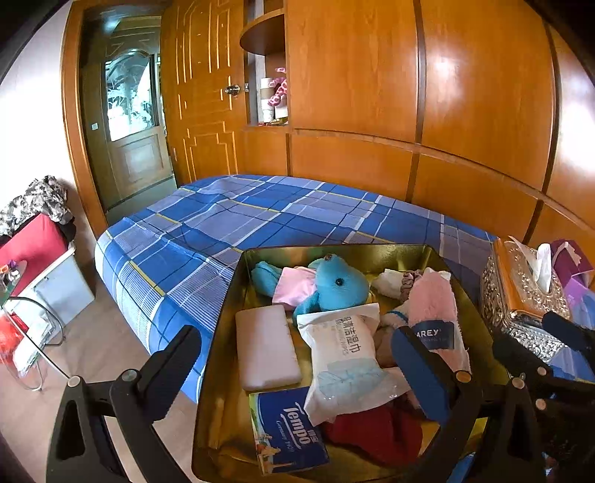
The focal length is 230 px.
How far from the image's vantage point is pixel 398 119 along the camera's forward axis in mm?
449

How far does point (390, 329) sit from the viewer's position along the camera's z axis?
20.6 cm

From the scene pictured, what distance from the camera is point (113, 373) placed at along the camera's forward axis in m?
0.644

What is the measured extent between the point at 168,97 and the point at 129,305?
5.861 ft

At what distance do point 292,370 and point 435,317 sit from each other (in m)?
0.136

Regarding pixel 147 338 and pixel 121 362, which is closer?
pixel 147 338

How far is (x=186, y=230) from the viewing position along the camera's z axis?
459mm

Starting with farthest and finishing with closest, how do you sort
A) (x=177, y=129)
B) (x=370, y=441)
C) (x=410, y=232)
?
(x=177, y=129) > (x=410, y=232) > (x=370, y=441)

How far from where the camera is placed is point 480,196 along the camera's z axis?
0.423m

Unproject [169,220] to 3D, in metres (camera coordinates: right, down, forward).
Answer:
(-0.314, -0.096, 0.504)

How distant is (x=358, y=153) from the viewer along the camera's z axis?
1.840ft

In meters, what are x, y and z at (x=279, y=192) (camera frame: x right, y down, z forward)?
(-0.043, -0.180, 0.601)

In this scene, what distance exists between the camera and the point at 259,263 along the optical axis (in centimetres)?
30.5

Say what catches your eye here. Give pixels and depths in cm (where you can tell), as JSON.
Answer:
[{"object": "glass table", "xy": [22, 334]}, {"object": "gold tray", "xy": [480, 316], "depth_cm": 18.4}, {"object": "pink fluffy roll", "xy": [435, 308], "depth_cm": 17.3}, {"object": "blue Tempo tissue pack", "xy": [286, 431], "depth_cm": 13.8}, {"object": "blue plaid bed", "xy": [260, 223], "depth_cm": 46.8}, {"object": "blue plush toy", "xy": [335, 282], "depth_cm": 23.8}]

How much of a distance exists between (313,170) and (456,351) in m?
0.631

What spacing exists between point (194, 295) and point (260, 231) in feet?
0.628

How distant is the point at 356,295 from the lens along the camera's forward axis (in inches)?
9.21

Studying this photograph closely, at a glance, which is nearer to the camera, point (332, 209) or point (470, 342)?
point (470, 342)
